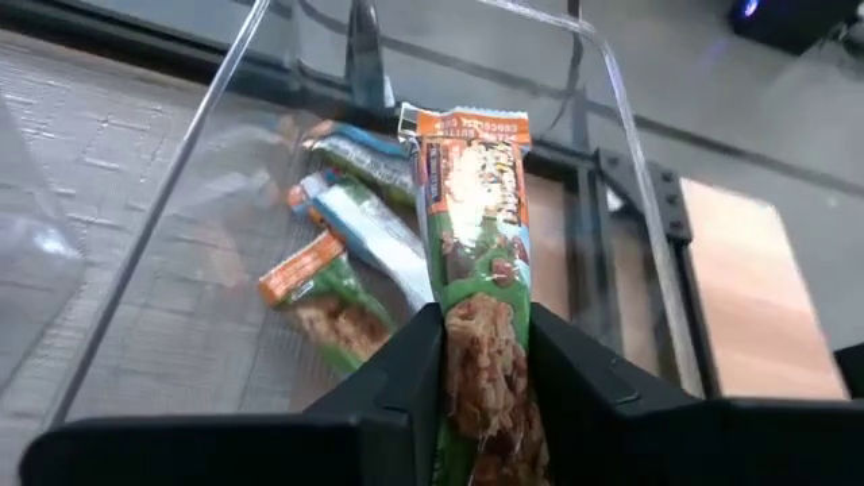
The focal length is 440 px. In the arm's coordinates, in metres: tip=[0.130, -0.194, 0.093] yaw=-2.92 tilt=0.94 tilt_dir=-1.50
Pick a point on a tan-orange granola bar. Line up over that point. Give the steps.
Tan-orange granola bar: pixel (475, 231)
Going straight down, the gripper lands at: (483, 318)
Error right in the image ~ -0.008 m
Error up in the image ~ 0.010 m
Image right, in the arm's axes = (cos(yaw), sin(yaw)) = (cos(-2.92), sin(-2.92)) = (-0.976, -0.220)
Image up, in the arm's axes = (-sin(yaw), cos(yaw)) = (0.220, -0.976)
Move = error right * image right + error up * image up = -0.008 * (-0.976, -0.220) + 0.010 * (0.220, -0.976) = (0.010, -0.008) m
Target = tip + move = (0.130, -0.194) + (0.010, -0.008) = (0.140, -0.202) m
Length of the move = sqrt(0.010**2 + (-0.008)**2) = 0.013 m
Already lined up (within 0.02 m)? 0.013 < 0.02, so yes
